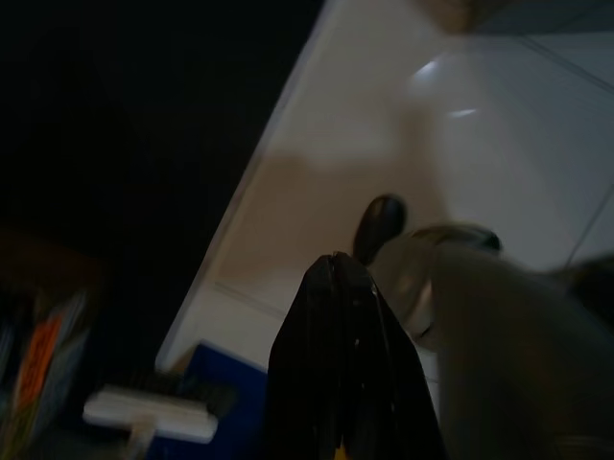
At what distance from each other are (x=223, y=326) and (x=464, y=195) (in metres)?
0.467

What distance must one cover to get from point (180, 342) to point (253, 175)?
1.019 feet

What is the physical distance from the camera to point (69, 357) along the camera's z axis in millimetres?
601

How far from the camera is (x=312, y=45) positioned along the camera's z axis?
0.616 meters

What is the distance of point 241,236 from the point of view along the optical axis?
0.652 meters

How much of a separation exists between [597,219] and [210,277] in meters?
0.678

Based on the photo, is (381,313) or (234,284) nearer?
(381,313)

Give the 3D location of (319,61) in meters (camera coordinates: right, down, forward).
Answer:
(0.013, -0.262, 0.616)

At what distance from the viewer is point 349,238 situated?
0.663m

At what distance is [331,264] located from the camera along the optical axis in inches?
3.63

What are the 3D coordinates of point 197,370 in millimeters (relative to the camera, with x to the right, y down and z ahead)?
(-194, 241, 662)

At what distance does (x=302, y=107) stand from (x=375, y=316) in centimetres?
58.6

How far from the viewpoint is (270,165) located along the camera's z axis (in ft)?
2.083

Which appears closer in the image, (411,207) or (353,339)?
(353,339)

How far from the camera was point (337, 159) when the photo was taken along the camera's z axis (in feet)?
2.097

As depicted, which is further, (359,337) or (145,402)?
(145,402)

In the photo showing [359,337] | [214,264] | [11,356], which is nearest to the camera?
[359,337]

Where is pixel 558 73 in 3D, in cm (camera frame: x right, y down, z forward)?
(40.9, -25.6, 64.8)

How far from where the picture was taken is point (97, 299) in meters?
0.619

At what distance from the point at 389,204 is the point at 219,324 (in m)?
0.351

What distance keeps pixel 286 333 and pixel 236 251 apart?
1.937 ft

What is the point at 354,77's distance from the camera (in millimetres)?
621

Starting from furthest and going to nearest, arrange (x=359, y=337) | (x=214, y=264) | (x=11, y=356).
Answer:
(x=214, y=264) → (x=11, y=356) → (x=359, y=337)
